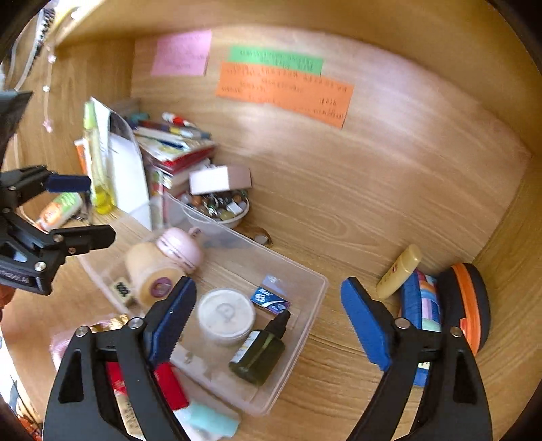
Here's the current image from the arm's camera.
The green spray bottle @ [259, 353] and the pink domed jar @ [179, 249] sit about 0.144 m from each other.
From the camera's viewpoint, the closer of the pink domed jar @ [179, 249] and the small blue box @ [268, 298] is the pink domed jar.
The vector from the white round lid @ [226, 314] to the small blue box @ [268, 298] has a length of 0.071 m.
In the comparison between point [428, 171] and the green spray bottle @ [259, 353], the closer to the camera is the green spray bottle @ [259, 353].
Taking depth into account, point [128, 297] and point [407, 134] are 0.412 m apart.
